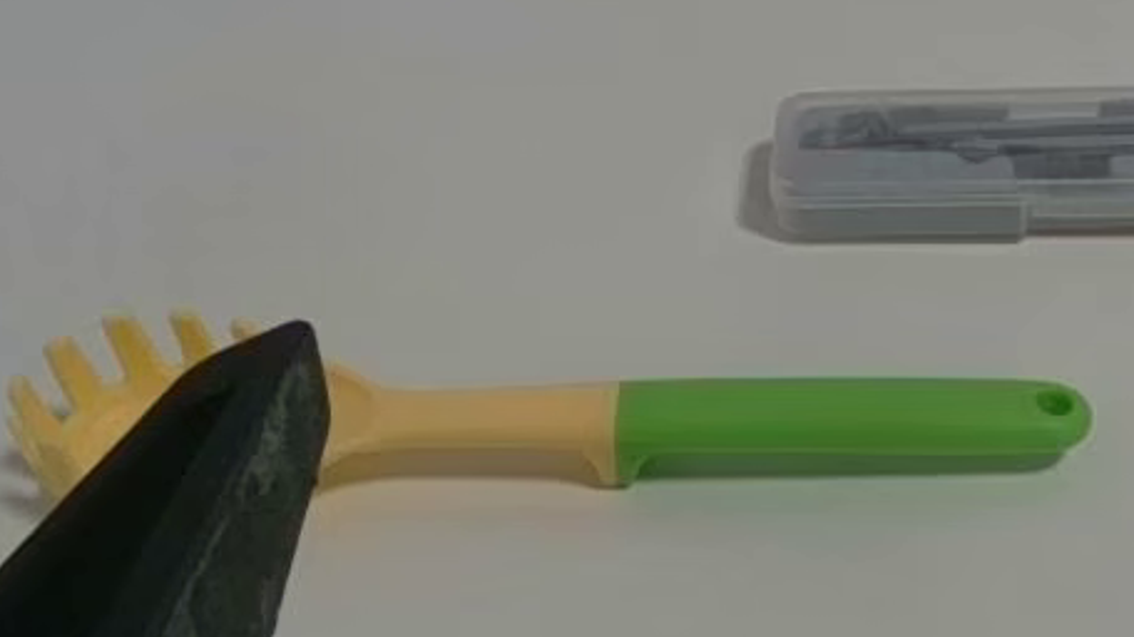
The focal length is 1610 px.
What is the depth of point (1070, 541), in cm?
25.7
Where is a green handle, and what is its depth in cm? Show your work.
Position in the image: (707, 424)
Opposite edges: (617, 432), (1089, 415)
Size in the image = sqrt((1089 - 617)^2 + (432 - 415)^2) = 472 px
Actual size: about 7.6 cm
Distance from the camera = focal length * actual size / size in the image = 1610 * 7.6 / 472 = 25.9 cm
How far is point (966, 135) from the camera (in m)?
0.32
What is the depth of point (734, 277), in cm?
31.5
